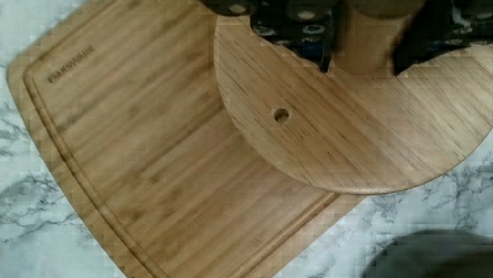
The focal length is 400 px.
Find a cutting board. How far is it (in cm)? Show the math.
Pixel: (199, 218)
Endpoints: (68, 18), (272, 273)
Size in pixels = √((272 - 68)² + (273 - 18)²) = 327 px
True size ≈ 29.8 cm
Depth = focal length · true size / size in pixels = 400 · 29.8 / 327 = 36.5 cm
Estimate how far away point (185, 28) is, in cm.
37.0
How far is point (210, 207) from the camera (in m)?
0.34
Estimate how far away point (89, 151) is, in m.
0.36
